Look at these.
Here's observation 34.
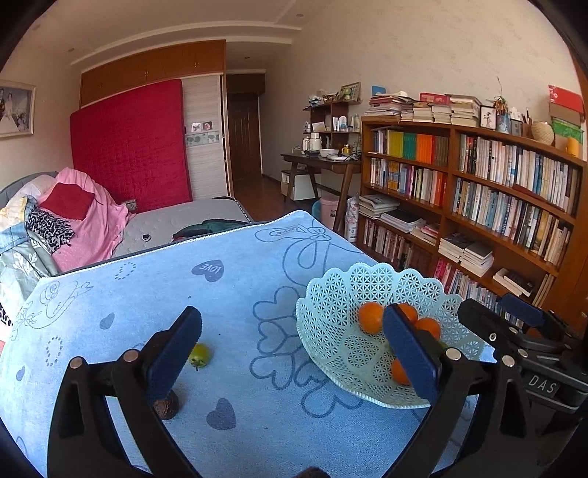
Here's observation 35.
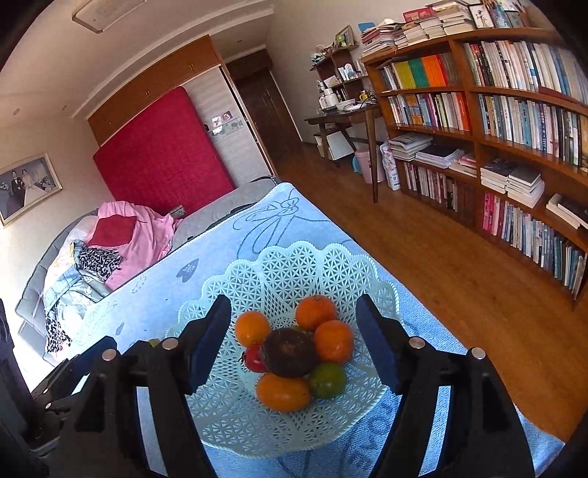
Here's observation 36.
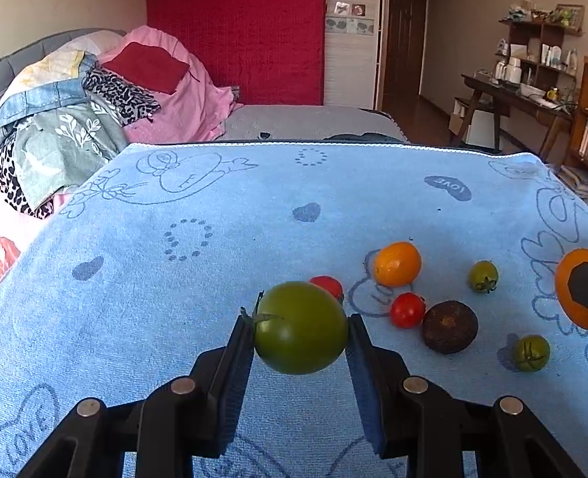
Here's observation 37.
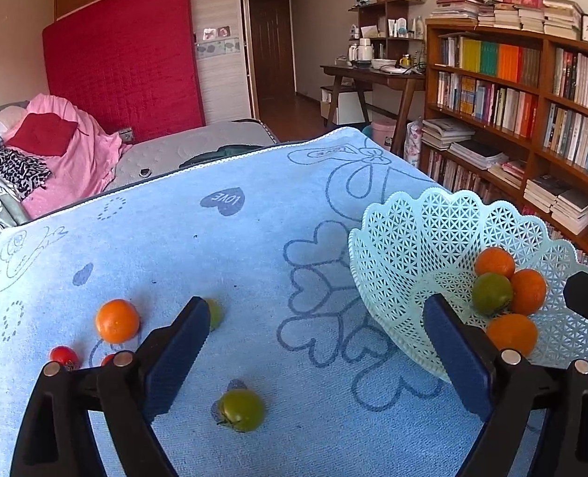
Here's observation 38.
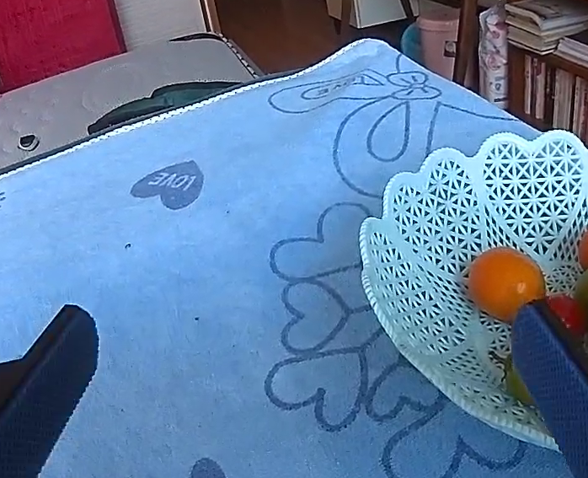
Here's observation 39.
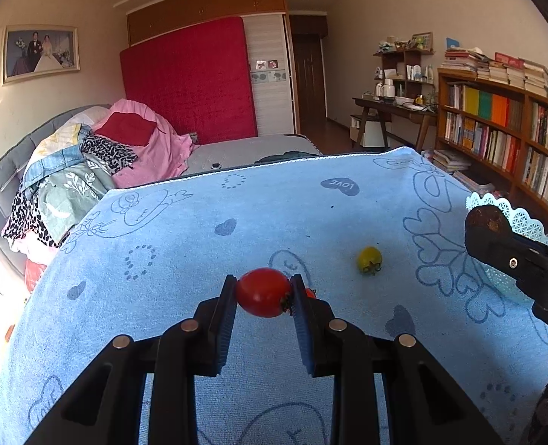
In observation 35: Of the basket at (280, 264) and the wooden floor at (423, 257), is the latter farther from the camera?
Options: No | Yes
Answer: Yes
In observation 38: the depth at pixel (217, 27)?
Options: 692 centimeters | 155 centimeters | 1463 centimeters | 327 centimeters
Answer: 327 centimeters
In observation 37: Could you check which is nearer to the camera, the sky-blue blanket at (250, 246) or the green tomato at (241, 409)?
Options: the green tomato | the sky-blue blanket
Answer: the green tomato
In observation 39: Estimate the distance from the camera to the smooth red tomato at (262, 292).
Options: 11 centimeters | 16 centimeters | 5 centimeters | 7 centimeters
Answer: 11 centimeters
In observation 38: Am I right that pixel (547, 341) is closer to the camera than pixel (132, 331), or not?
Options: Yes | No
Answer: Yes
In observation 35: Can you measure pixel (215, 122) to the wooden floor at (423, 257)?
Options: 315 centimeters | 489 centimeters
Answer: 315 centimeters
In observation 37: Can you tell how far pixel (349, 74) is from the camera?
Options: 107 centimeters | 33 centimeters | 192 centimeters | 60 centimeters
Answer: 192 centimeters
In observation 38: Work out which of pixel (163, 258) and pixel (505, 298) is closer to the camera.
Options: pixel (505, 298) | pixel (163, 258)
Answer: pixel (505, 298)
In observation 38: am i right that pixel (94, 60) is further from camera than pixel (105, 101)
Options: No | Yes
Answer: Yes
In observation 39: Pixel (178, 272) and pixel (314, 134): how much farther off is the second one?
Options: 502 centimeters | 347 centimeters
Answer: 347 centimeters
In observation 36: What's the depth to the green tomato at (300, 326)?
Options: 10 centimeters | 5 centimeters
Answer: 10 centimeters
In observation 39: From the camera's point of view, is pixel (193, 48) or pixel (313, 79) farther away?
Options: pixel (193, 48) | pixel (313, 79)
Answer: pixel (313, 79)
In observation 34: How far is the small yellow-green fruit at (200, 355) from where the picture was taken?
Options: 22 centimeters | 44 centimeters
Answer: 22 centimeters
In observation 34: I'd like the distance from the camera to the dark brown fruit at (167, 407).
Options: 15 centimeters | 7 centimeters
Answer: 15 centimeters
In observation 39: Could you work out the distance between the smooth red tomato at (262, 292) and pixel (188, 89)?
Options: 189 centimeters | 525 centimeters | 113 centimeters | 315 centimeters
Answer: 315 centimeters
